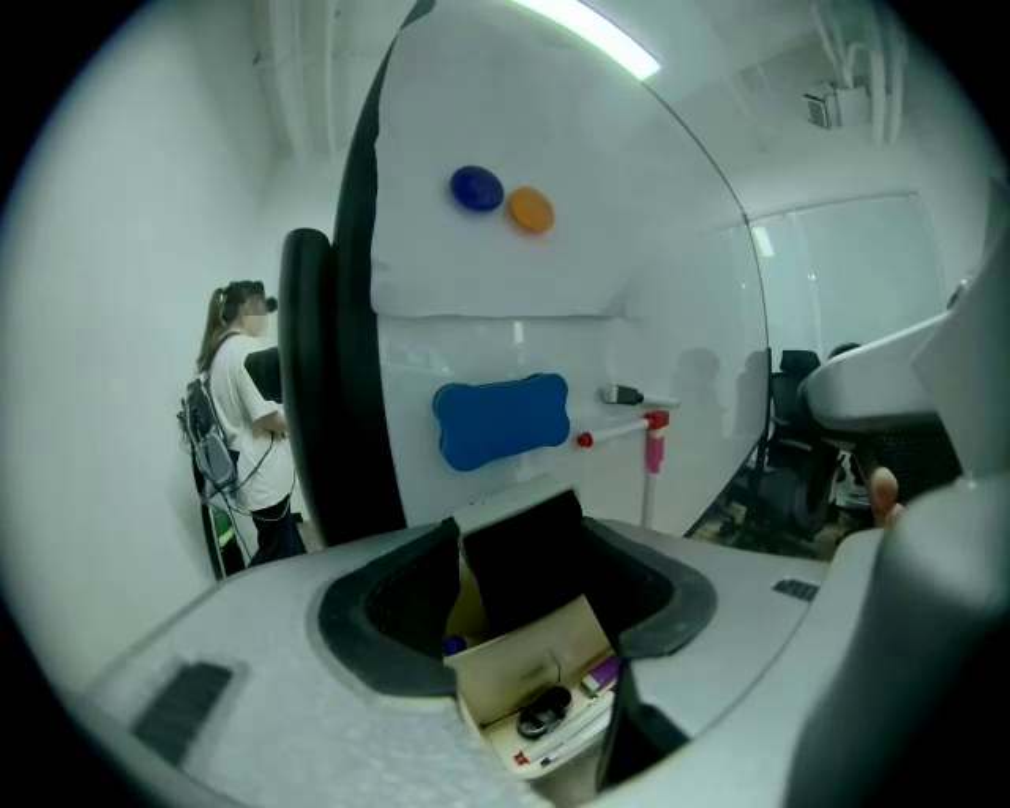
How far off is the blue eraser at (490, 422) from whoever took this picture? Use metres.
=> ~0.11 m
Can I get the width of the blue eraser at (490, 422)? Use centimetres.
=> ~4 cm
